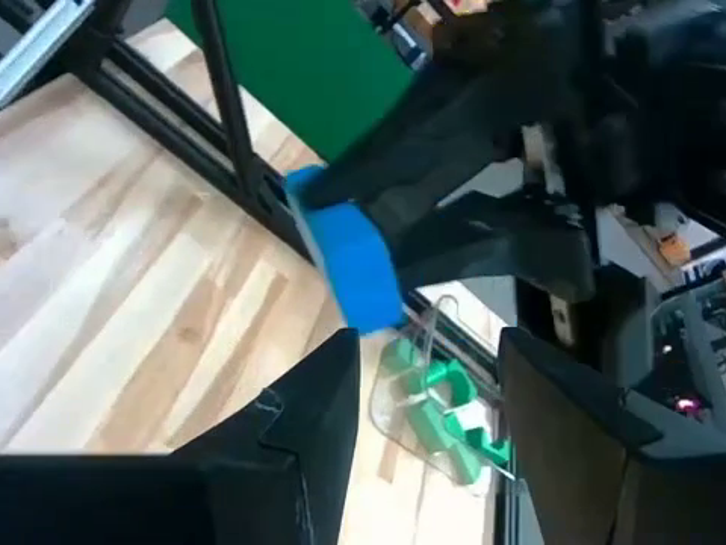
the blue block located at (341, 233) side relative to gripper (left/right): Left
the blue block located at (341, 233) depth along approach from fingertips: 22 mm
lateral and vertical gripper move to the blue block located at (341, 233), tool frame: Left: 24 mm, then up: 21 mm
